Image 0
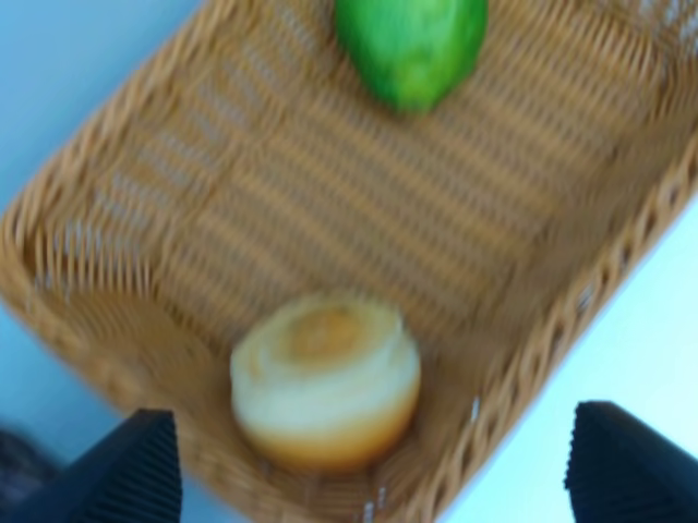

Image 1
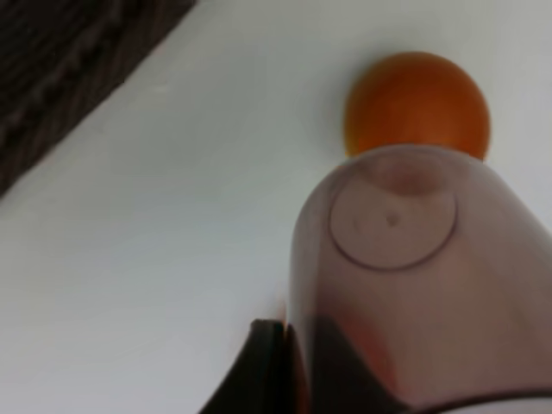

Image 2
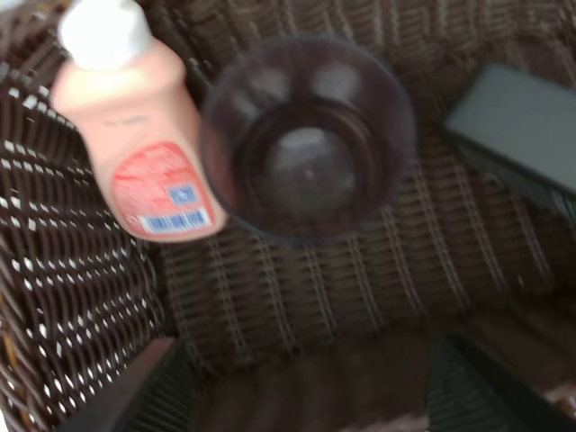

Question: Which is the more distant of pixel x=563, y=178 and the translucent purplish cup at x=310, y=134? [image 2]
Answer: The translucent purplish cup at x=310, y=134

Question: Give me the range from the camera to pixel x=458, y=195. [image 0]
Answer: Approx. 29.0 centimetres

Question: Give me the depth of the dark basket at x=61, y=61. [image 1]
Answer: Approx. 25.7 centimetres

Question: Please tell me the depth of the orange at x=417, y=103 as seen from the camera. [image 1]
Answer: Approx. 21.8 centimetres

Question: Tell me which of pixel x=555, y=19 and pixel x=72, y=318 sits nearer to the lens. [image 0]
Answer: Pixel x=72, y=318

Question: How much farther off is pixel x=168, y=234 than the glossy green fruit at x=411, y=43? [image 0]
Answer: Approx. 4.6 centimetres

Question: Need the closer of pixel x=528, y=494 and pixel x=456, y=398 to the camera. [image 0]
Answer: Pixel x=456, y=398

